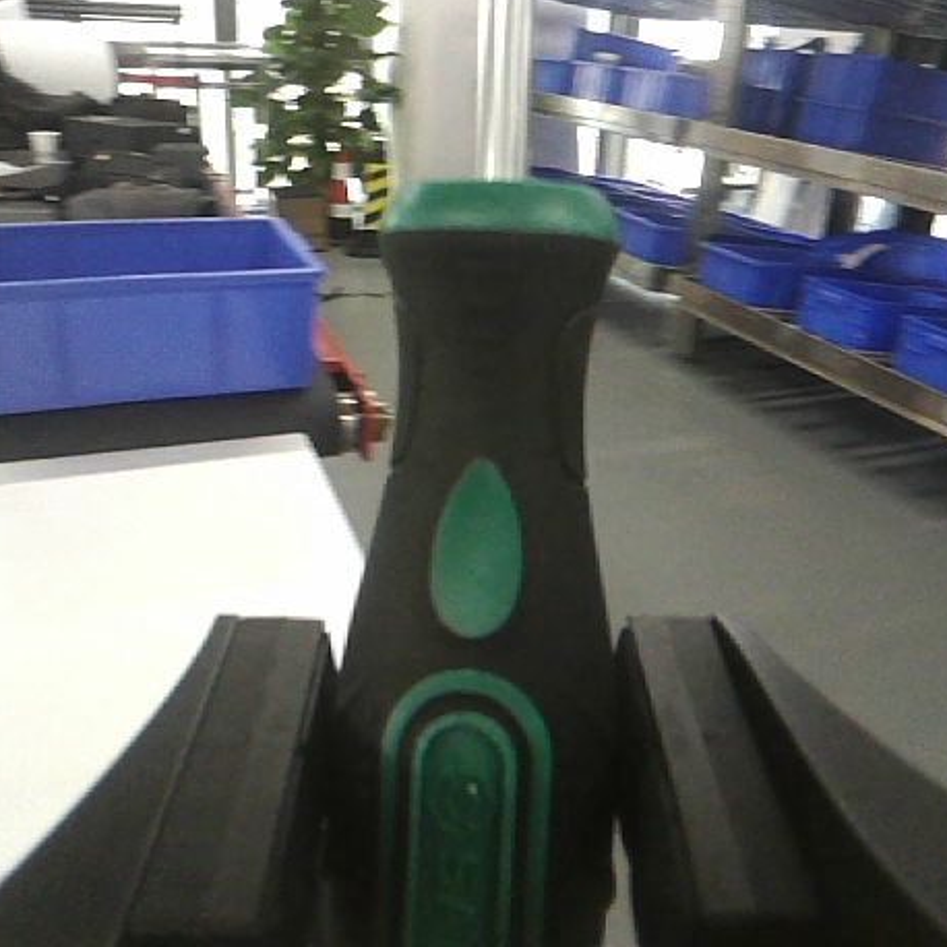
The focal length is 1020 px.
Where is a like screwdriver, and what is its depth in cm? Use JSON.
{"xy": [489, 412], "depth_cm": 10.5}
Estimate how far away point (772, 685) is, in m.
0.095
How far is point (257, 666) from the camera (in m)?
0.098
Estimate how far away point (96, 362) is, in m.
1.289
